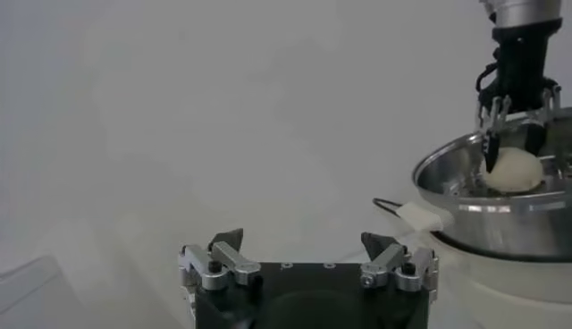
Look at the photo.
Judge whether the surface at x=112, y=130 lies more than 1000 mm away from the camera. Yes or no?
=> no
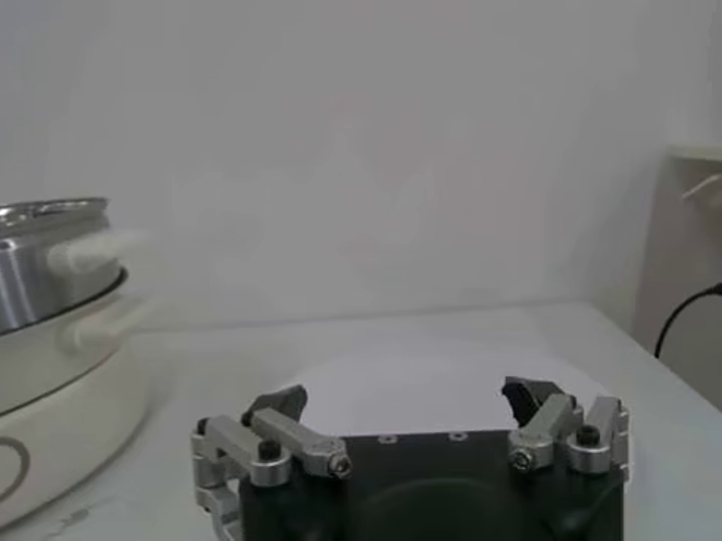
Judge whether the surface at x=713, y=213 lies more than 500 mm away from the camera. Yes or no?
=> yes
